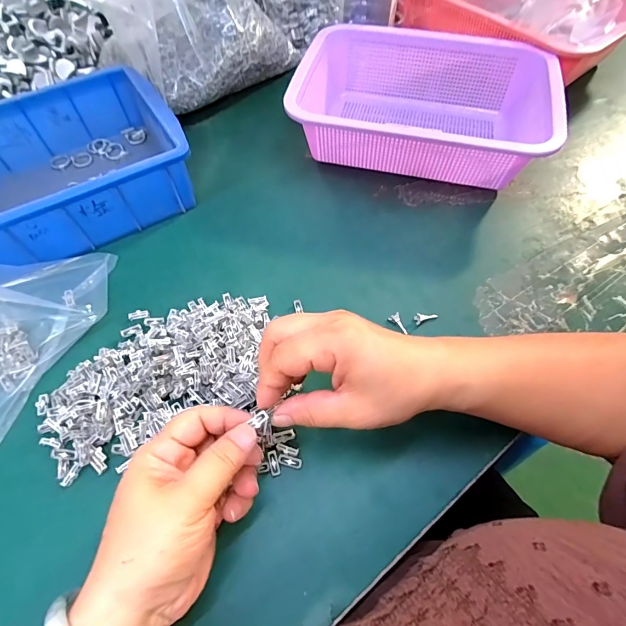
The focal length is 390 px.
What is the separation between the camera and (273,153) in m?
0.447

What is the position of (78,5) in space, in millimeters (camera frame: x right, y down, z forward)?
(-306, -402, 503)

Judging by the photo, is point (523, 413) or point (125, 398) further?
point (125, 398)

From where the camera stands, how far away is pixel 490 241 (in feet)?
1.255

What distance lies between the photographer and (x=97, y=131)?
0.447 metres

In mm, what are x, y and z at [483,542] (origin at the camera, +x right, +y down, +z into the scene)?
(100, 134, 226)

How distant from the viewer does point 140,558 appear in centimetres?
18.0

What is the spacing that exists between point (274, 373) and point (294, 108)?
0.917 ft

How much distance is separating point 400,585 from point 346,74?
527 mm

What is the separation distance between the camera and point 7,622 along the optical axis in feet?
0.753

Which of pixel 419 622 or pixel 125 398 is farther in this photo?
pixel 125 398

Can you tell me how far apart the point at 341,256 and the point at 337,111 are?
23.5cm

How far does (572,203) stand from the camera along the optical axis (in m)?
0.405

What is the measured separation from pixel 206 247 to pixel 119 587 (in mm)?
282

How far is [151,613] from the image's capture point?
7.31 inches

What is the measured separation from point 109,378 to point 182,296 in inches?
3.68

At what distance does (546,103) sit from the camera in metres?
0.380

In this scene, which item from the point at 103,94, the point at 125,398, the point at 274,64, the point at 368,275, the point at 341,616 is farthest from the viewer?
the point at 274,64

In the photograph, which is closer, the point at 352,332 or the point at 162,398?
the point at 352,332

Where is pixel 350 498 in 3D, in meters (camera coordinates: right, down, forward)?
(0.025, 0.127, 0.266)

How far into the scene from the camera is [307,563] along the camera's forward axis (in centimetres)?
24.6

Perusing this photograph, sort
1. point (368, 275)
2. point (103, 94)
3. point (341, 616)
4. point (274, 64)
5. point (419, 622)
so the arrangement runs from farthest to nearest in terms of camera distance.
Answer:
point (274, 64)
point (103, 94)
point (368, 275)
point (341, 616)
point (419, 622)

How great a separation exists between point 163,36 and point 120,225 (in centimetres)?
25.3
